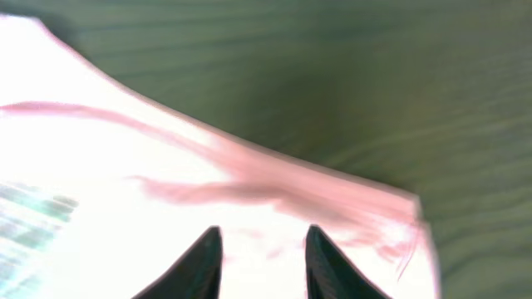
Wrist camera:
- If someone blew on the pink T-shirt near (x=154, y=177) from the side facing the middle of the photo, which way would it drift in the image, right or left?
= left
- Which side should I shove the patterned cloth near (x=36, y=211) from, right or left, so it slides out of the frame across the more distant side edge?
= left
